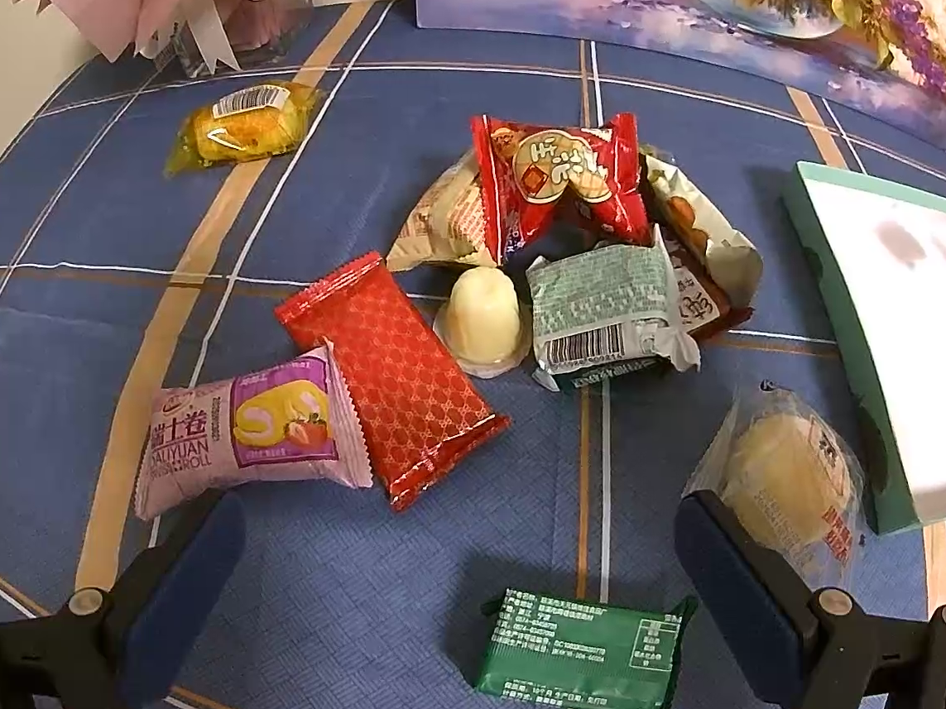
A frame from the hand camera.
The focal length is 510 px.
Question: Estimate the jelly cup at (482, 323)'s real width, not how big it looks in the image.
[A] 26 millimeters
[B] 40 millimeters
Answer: B

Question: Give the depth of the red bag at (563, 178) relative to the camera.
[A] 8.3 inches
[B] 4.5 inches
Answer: A

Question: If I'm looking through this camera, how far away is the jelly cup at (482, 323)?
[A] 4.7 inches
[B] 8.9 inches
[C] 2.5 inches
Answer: B

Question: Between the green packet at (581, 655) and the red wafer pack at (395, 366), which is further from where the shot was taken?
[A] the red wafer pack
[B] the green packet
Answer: A

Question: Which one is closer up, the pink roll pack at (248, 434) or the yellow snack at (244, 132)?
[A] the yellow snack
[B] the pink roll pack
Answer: B

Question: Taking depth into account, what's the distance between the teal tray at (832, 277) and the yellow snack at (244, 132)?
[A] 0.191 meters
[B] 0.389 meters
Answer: B

